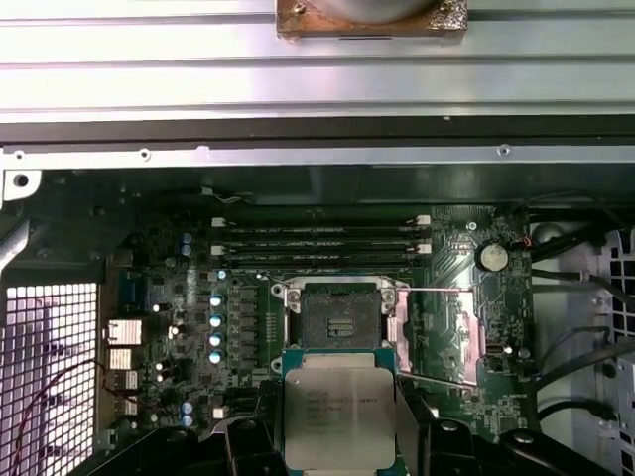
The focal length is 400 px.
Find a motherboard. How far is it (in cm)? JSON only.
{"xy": [228, 287], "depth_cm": 29.6}
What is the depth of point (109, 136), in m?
0.15
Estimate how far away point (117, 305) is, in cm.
28.1
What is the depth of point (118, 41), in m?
0.33
